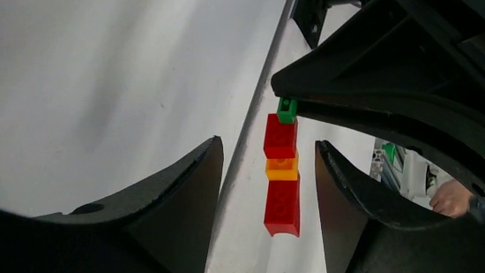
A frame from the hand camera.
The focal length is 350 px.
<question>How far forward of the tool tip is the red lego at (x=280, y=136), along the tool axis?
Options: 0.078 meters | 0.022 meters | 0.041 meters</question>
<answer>0.022 meters</answer>
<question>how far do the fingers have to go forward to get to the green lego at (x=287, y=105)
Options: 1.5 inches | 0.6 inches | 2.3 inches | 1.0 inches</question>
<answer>1.5 inches</answer>
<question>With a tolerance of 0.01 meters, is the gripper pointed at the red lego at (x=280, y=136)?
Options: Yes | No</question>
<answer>No</answer>
